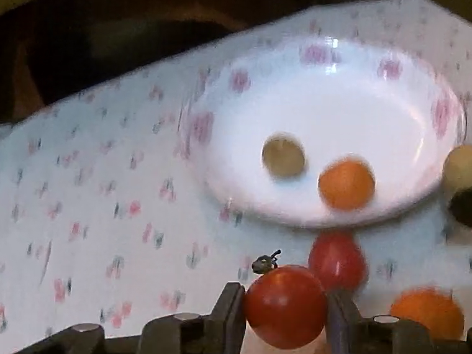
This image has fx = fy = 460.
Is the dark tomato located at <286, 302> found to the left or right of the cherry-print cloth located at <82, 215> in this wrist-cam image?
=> right
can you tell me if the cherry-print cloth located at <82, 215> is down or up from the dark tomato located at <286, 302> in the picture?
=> up
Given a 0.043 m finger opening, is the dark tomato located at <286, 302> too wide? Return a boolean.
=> false
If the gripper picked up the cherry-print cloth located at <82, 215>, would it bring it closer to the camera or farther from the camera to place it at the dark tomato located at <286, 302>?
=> closer
